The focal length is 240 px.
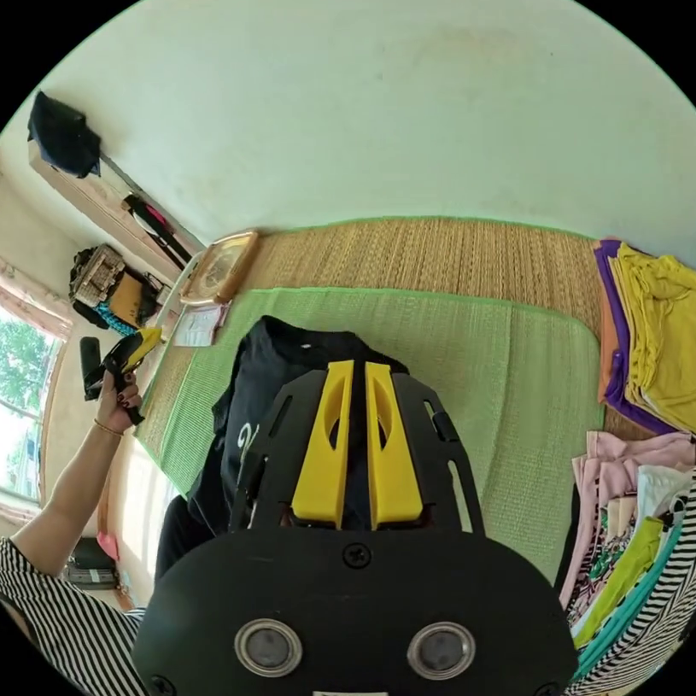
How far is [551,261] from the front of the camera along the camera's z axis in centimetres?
47.0

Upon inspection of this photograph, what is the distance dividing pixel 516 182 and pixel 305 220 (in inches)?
28.96

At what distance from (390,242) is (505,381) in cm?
50.6

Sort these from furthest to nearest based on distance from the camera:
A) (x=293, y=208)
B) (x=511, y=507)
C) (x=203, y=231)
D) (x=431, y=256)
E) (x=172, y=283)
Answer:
(x=172, y=283) → (x=203, y=231) → (x=293, y=208) → (x=431, y=256) → (x=511, y=507)

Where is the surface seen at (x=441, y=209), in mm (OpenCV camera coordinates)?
(277, -428, 638)

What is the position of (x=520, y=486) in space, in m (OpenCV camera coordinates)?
(0.319, 0.249, 0.324)

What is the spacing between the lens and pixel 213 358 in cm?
82.1

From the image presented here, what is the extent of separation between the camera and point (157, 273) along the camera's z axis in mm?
1895

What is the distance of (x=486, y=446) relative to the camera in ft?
1.266

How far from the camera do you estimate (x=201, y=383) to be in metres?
0.796

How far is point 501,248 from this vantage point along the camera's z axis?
1.768ft

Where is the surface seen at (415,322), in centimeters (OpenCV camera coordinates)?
(15.9, -6.2, 55.5)

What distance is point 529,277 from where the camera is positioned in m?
0.481

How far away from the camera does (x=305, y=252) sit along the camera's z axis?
32.94 inches

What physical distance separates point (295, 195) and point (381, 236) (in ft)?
1.171

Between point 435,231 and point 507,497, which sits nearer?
point 507,497

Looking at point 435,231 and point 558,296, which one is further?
point 435,231

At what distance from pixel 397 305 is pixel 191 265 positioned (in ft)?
3.697

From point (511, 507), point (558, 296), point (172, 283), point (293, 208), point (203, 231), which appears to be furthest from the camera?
point (172, 283)

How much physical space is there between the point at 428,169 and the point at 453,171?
6.9 cm

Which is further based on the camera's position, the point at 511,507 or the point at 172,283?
the point at 172,283

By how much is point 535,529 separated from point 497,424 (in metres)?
0.224

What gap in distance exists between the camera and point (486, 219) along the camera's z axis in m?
0.592
